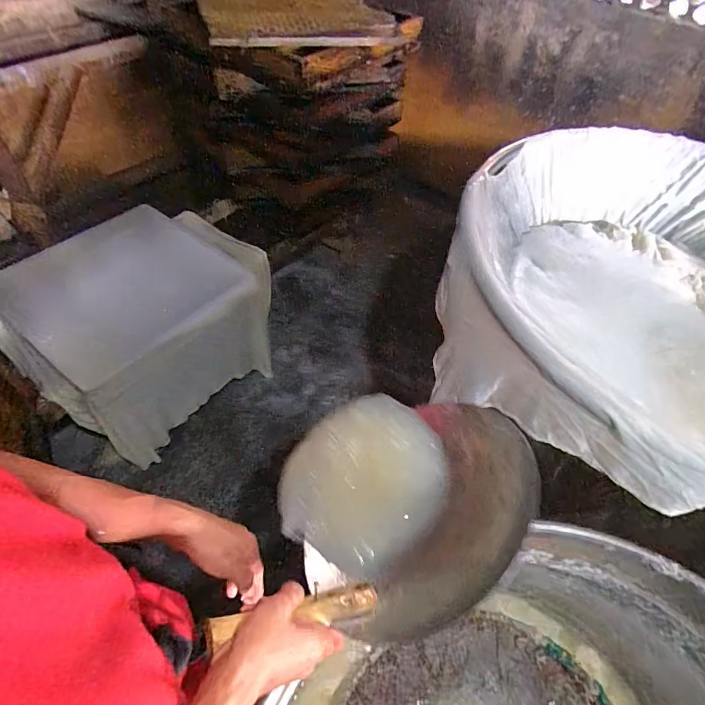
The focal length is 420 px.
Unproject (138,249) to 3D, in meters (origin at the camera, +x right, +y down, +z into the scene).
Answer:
(-0.740, -0.361, 1.459)

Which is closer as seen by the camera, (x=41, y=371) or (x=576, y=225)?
(x=576, y=225)

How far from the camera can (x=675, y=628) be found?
663mm

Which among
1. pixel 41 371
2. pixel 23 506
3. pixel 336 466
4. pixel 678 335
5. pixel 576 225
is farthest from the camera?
pixel 41 371

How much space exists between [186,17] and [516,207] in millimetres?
1169

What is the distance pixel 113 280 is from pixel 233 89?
75.0 cm

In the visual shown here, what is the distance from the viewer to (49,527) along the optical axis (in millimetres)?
332

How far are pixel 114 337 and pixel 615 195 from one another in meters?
1.56

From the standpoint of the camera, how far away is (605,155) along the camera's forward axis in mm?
1018

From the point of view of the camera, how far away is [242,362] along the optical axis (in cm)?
157.4

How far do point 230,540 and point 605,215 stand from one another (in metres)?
1.11

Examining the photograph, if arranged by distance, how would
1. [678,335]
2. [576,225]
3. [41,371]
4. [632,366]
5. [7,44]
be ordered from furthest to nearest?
1. [7,44]
2. [41,371]
3. [576,225]
4. [678,335]
5. [632,366]

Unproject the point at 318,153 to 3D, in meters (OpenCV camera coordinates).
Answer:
(-0.112, -0.659, 1.358)

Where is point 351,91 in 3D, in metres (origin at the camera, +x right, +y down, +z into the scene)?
(-0.002, -0.744, 1.162)

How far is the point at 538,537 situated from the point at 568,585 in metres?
0.21

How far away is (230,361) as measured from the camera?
155.5cm

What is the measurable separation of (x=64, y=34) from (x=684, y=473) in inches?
81.23

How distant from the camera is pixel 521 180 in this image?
0.97 m

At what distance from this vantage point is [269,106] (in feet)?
3.99

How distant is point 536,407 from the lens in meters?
0.64

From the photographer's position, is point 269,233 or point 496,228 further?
point 269,233

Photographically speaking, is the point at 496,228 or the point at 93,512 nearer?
the point at 93,512

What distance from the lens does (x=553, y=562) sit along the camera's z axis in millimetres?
704
